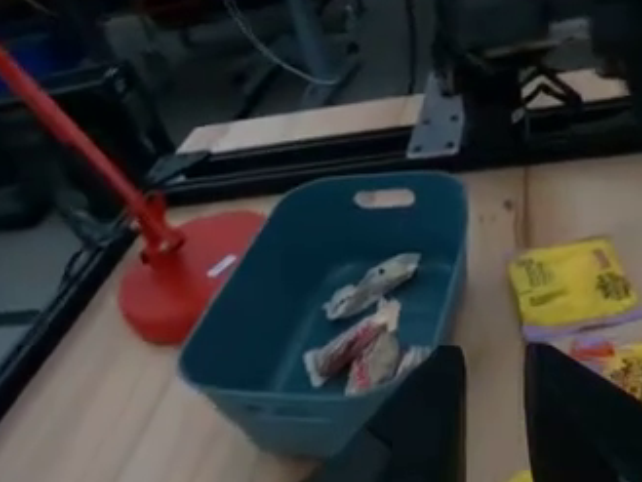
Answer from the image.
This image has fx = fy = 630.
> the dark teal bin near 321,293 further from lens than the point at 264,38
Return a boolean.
false
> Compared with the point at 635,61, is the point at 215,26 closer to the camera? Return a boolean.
false
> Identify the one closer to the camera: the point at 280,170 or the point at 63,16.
point at 280,170
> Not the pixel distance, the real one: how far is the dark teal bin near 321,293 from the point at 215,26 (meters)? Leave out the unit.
3.475
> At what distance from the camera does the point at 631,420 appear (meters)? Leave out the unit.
0.069
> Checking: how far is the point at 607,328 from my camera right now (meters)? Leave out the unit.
0.380
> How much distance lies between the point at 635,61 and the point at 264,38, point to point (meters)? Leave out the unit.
3.196
